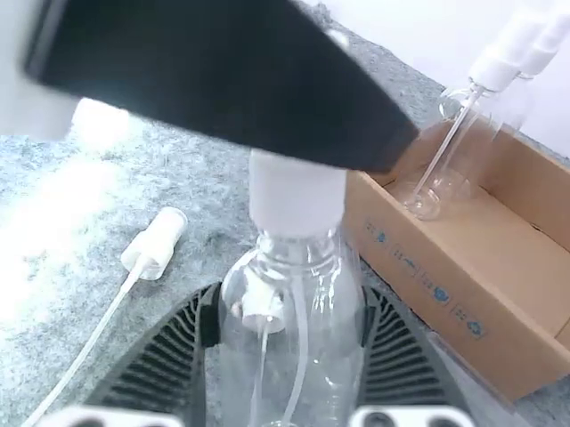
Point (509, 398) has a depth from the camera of 0.213 m.
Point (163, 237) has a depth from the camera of 0.214 m.
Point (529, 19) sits 0.213 m from the camera.
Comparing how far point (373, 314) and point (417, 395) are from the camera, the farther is point (373, 314).
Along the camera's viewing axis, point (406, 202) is 0.291 m out.
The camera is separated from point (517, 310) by 0.194 m.
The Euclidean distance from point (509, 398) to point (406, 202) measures 0.136 m.
